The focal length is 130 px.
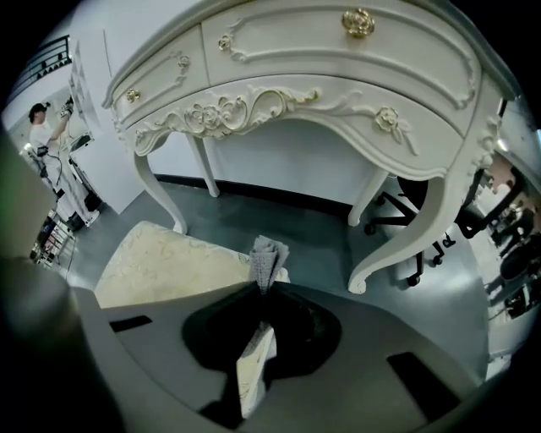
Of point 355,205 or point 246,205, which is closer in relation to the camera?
point 355,205

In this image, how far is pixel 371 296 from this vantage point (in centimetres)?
44.8

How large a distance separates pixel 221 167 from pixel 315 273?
33.75 inches

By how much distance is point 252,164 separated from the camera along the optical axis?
2.350ft

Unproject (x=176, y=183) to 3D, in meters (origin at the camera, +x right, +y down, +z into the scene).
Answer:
(-0.929, -0.365, 1.099)

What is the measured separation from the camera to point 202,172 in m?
0.740

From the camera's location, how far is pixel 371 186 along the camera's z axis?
0.471m

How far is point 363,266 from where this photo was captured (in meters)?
0.382

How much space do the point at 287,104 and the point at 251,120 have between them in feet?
0.200

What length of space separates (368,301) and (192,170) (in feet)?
4.651

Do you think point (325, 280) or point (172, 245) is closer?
point (172, 245)

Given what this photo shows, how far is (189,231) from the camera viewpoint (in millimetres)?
762

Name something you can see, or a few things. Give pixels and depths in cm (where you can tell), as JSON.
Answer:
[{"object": "seat", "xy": [164, 262], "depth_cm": 15.7}, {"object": "white carved dressing table", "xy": [321, 77]}, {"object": "cloth", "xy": [268, 257], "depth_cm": 10.5}, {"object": "black office chair", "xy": [414, 190]}]

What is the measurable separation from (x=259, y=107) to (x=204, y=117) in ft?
0.340

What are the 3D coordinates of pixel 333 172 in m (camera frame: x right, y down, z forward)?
(0.330, -0.236, 0.588)

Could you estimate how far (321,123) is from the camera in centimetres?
13.6

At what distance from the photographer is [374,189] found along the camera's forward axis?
0.472m
